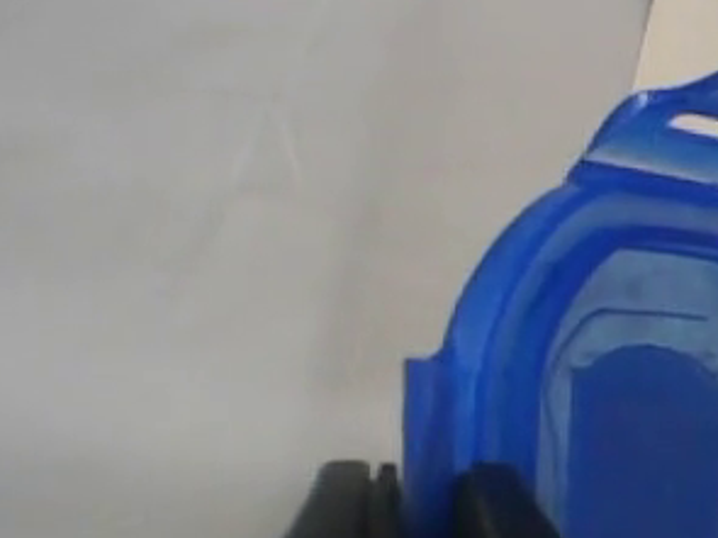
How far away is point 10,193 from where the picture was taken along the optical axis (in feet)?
1.681

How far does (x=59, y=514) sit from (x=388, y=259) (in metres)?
0.186

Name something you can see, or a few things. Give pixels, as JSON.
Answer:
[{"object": "blue lid", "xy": [663, 492]}]

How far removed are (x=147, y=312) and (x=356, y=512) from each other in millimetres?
431

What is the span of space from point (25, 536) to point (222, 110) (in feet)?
0.662

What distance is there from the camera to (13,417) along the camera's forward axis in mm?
514

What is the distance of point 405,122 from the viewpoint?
1.887 feet

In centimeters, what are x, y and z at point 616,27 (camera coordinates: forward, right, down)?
(61.8, 13.4, -12.5)

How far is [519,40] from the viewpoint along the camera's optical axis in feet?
1.960

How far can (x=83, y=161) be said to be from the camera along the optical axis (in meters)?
0.522

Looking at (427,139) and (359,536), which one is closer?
(359,536)

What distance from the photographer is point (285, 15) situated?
1.817ft

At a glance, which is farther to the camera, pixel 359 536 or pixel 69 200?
pixel 69 200

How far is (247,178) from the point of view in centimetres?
54.8

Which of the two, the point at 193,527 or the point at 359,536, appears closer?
the point at 359,536

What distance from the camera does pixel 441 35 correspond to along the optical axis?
0.582 m

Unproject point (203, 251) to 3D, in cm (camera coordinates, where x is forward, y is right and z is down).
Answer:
(54.1, -6.9, -0.8)

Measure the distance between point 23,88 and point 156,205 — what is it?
0.238 ft
